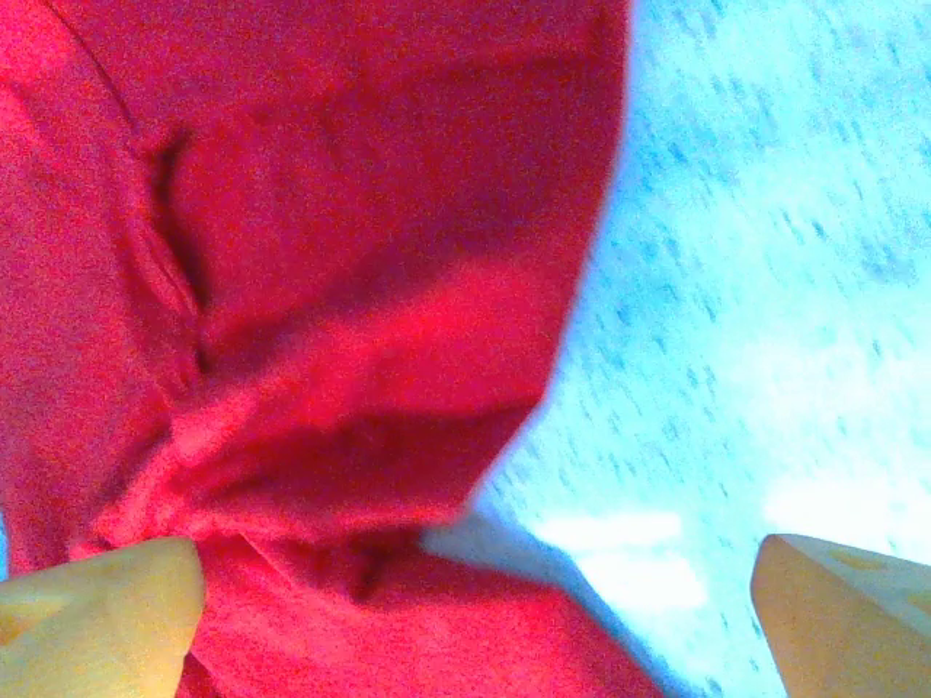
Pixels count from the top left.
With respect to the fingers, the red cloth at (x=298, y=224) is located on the left.
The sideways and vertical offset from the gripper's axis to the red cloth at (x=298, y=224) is 52 millimeters to the left and 32 millimeters up.
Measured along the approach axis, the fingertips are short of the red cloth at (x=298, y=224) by 102 millimeters.
